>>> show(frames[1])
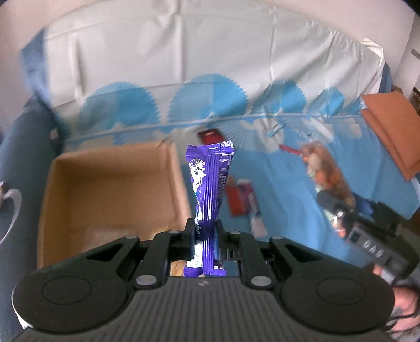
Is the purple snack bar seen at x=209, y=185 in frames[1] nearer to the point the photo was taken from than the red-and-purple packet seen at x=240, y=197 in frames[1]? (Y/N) Y
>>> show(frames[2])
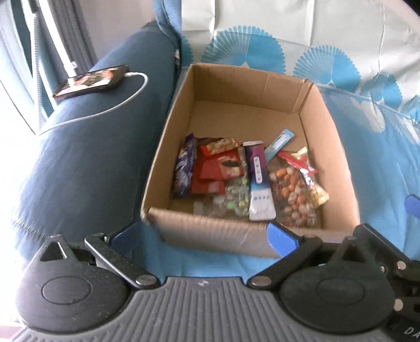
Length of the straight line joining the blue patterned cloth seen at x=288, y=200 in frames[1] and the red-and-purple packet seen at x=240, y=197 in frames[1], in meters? 0.144
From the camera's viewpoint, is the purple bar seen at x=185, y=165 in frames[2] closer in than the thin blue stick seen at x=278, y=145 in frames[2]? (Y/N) Y
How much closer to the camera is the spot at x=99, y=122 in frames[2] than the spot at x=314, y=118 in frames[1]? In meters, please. 0.484
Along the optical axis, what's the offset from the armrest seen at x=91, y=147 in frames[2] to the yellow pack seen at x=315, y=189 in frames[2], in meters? 0.065
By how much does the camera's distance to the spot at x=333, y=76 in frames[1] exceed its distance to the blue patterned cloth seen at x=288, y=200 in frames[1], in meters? 0.153
